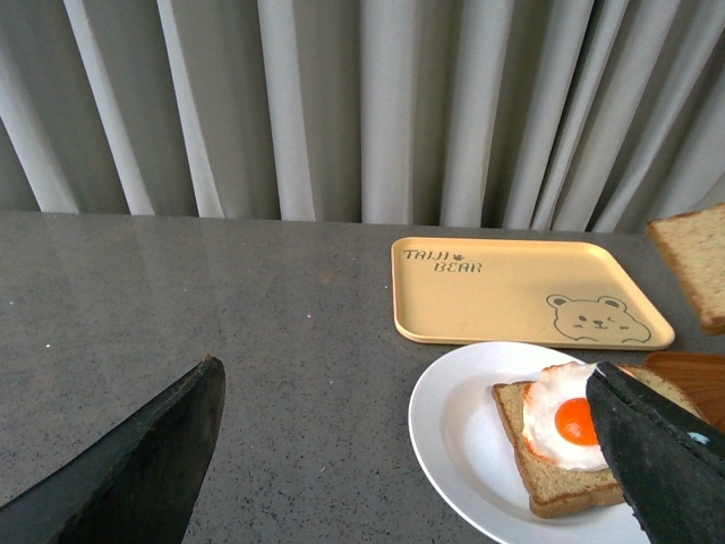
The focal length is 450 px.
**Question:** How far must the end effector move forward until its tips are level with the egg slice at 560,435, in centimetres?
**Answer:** 15

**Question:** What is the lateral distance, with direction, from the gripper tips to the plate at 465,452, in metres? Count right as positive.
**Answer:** 0.08

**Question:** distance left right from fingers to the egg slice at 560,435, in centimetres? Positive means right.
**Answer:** 13

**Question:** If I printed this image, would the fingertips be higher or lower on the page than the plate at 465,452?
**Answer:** higher

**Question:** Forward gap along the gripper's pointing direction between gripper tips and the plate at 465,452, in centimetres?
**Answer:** 17

